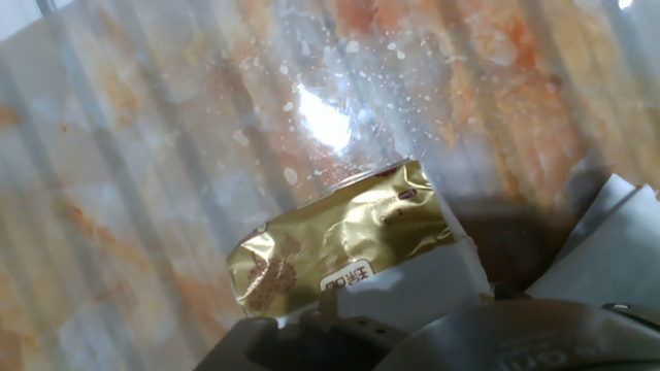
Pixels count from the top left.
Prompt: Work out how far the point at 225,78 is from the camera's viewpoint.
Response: 291 mm

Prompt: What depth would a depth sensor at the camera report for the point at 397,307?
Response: 225 mm

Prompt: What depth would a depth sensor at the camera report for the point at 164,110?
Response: 294 mm

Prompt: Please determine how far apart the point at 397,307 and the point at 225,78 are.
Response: 173 mm

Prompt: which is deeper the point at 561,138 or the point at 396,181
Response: the point at 561,138

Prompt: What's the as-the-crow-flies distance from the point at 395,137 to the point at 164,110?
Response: 146 mm

